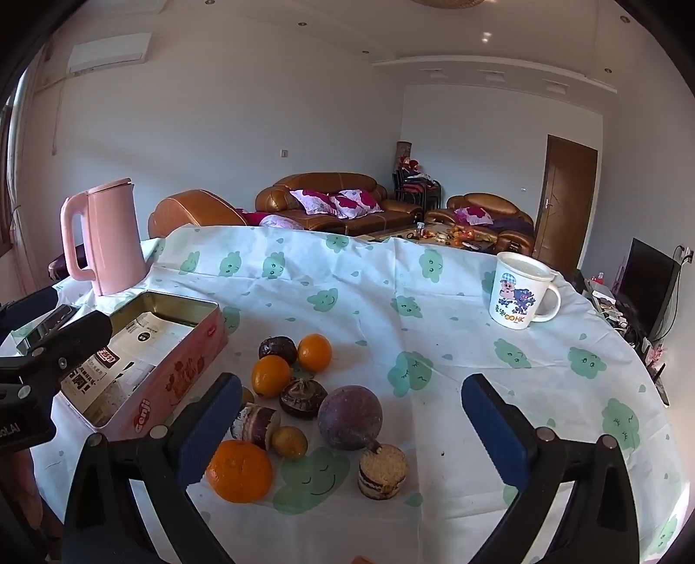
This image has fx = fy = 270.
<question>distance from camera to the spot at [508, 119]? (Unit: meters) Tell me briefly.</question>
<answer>Roughly 2.91m from the viewpoint.</answer>
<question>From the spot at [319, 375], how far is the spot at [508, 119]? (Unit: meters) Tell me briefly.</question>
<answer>About 4.65m, straight-line.</answer>
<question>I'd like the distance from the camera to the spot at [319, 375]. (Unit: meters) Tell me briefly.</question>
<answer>Depth: 0.26m.</answer>
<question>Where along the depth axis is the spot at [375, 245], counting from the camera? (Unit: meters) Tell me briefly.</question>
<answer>The camera is 0.47m from the spot at [375, 245].</answer>
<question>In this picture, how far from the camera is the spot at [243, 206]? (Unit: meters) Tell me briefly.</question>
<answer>The camera is 2.55m from the spot at [243, 206].</answer>
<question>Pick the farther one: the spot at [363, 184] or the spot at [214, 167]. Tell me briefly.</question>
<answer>Looks like the spot at [363, 184].</answer>
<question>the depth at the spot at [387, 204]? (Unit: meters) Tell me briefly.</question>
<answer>Approximately 3.48m.</answer>
